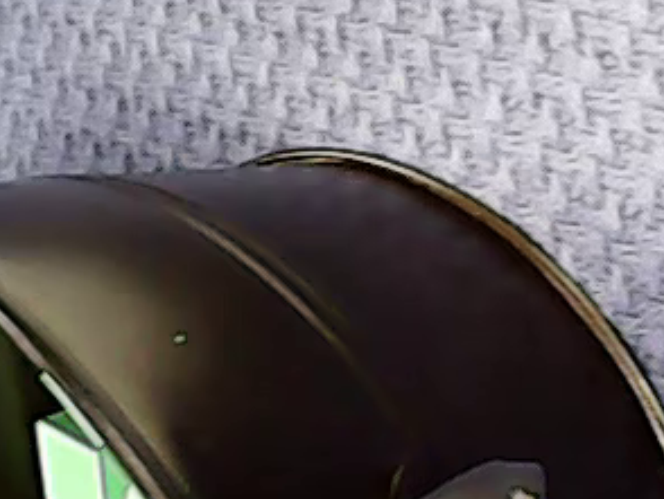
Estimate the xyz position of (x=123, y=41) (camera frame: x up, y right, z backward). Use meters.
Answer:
(0.042, -0.044, -0.246)

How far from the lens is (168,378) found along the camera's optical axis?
0.138 m

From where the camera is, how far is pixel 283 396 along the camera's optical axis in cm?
14.6

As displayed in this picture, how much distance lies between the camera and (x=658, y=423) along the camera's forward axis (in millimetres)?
189

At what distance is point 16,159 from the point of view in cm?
27.5

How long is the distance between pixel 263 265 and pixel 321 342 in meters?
0.014

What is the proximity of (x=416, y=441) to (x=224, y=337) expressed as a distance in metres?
0.028

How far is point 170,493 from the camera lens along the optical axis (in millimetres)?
126

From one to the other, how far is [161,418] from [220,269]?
0.030m

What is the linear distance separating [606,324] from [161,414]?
0.288 feet

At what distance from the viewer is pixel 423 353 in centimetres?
16.6

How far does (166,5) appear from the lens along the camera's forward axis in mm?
236

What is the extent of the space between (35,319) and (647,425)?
10.2 centimetres

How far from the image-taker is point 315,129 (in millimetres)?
221

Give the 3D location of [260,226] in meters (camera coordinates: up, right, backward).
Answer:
(0.003, -0.010, -0.172)

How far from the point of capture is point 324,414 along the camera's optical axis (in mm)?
147

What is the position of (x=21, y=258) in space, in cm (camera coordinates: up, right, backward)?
(-0.1, -3.7, -14.1)

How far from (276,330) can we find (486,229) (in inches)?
2.33
